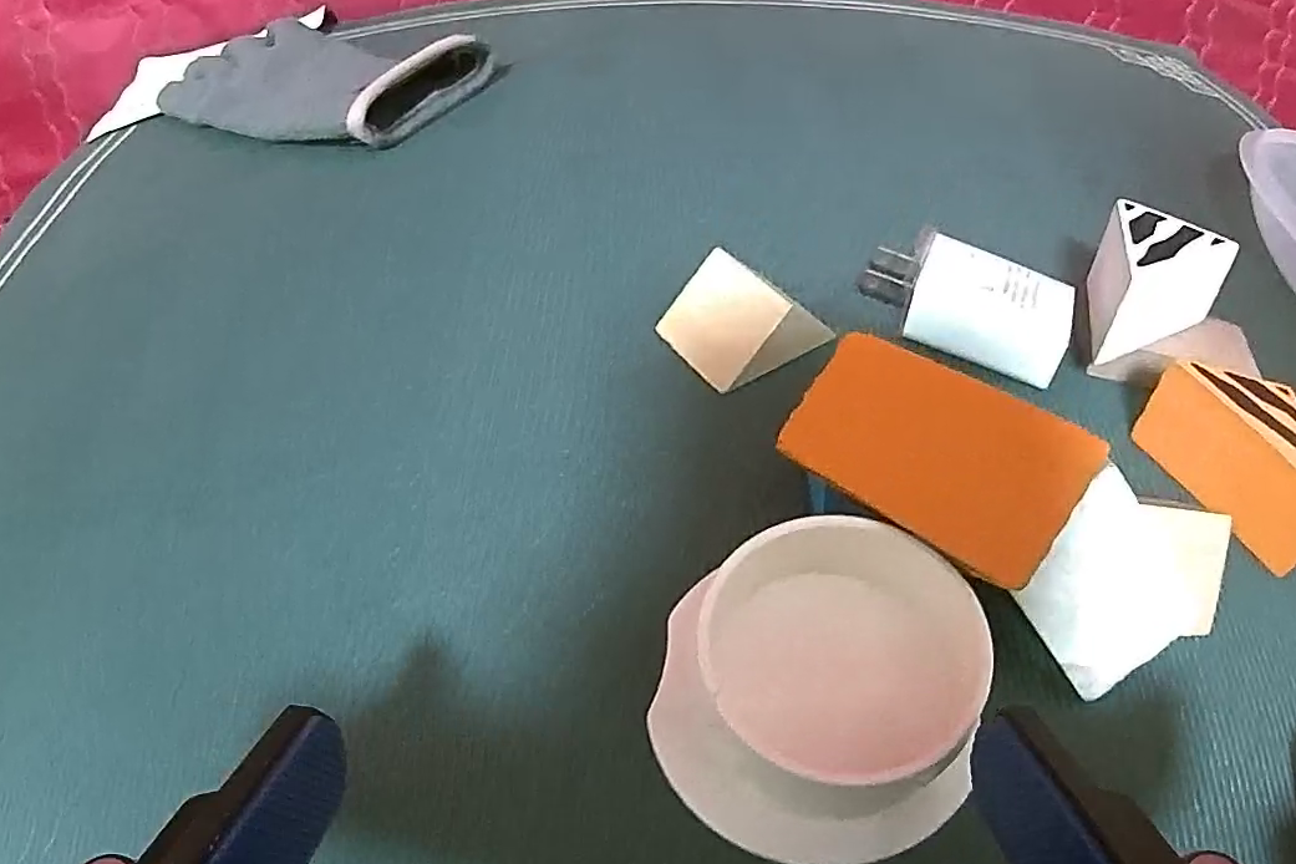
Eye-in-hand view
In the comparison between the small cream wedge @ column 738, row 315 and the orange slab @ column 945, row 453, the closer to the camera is the orange slab.
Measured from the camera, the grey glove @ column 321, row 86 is 28.6 cm away.
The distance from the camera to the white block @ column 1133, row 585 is 12.4 cm.
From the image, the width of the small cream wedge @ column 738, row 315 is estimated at 3.2 cm.
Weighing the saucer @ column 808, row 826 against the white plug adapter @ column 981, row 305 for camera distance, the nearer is the saucer.
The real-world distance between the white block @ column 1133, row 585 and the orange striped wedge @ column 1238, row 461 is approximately 6.2 cm.
